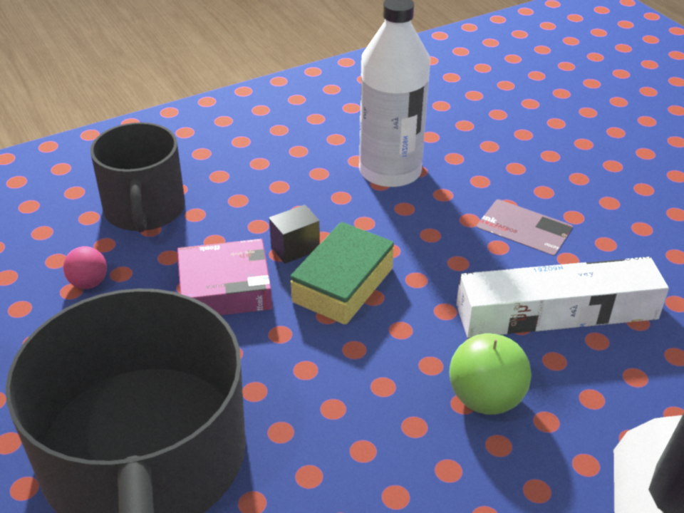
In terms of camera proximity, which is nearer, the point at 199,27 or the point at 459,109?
the point at 459,109

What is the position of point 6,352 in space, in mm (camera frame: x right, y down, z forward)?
(-297, 85, 813)

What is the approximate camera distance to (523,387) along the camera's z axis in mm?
736

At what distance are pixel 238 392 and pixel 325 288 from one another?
0.18 metres

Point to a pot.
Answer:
(130, 404)

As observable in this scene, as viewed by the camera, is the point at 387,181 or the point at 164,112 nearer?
the point at 387,181

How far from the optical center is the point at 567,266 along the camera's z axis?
2.764 feet

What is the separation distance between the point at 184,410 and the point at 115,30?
2.68 meters

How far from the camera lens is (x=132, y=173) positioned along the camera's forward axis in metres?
0.89

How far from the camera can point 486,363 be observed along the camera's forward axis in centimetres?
72.9

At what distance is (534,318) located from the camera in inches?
32.46

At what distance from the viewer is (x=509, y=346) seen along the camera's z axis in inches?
29.20

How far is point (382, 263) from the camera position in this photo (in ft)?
2.85

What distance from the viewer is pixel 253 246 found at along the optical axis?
2.888 feet

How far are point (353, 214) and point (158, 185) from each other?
0.20 metres

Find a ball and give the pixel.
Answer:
(85, 267)

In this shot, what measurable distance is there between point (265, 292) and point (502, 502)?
28.4 centimetres

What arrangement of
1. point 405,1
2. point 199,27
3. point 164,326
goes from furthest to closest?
point 199,27 → point 405,1 → point 164,326

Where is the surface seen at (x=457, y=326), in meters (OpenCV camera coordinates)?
(0.106, 0.064, 0.841)
